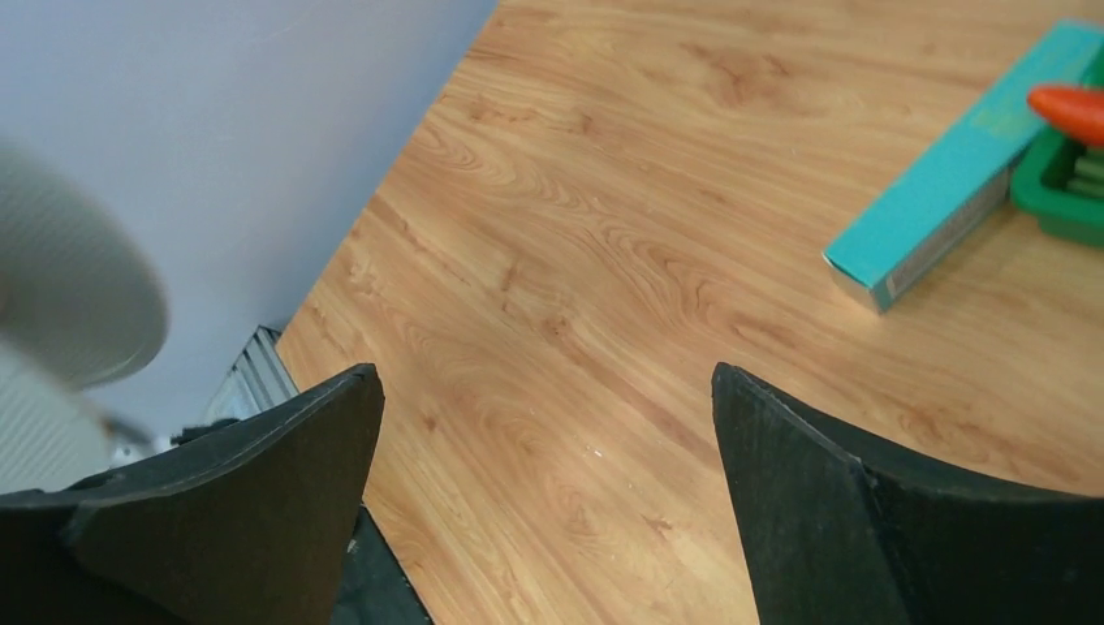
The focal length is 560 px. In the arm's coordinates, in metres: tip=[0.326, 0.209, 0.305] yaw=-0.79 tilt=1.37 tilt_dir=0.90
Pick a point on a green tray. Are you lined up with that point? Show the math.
Green tray: pixel (1048, 179)
Spot straight below the gripper: (773, 500)
Gap right in the picture ≈ 0.183 m
Gap up in the picture ≈ 0.144 m
Picture right, in the arm's axes = (cos(yaw), sin(yaw)) = (cos(-0.79), sin(-0.79)) = (0.704, -0.710)
Picture up, in the arm's axes = (-sin(yaw), cos(yaw)) = (0.710, 0.704)
Move = gap right · picture right + gap up · picture up = 0.183 · (0.704, -0.710) + 0.144 · (0.710, 0.704) = (0.231, -0.029) m
Goal = tip + move = (0.326, 0.209) + (0.231, -0.029) = (0.557, 0.180) m
Distance to move = √(0.231² + (-0.029)²) = 0.233 m
Lined up (within 0.02 m)? 0.233 ≥ 0.02, so no
